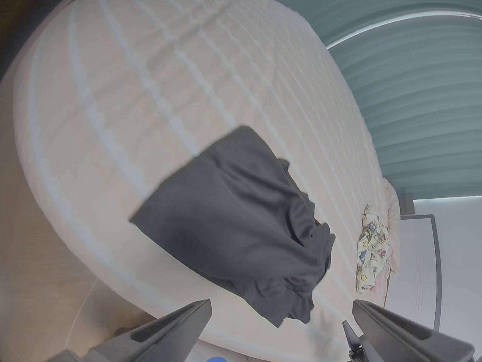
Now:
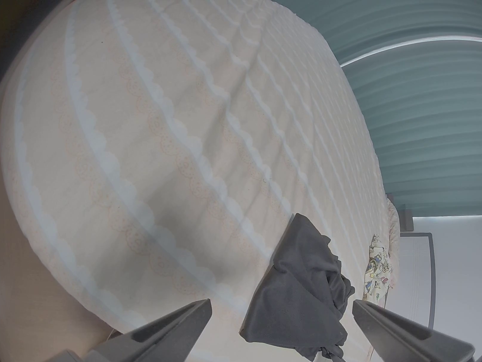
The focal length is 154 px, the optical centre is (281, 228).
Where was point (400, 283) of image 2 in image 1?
[402, 267]
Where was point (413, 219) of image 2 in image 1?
[414, 202]
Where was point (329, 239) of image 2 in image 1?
[288, 165]
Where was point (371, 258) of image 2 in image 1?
[365, 227]
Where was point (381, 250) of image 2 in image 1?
[375, 218]
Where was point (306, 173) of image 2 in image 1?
[261, 101]
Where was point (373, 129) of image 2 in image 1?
[365, 108]
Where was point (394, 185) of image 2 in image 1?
[391, 166]
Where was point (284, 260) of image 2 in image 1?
[211, 155]
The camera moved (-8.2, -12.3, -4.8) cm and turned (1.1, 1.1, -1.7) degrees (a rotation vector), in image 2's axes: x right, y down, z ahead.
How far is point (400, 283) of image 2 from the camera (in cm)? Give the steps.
Match in image 1: (402, 267)
Lens distortion: too large to triangulate
Depth ≈ 115.8 cm
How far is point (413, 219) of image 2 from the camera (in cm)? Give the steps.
Match in image 1: (414, 202)
Lens distortion: too large to triangulate
Depth ≈ 155.4 cm
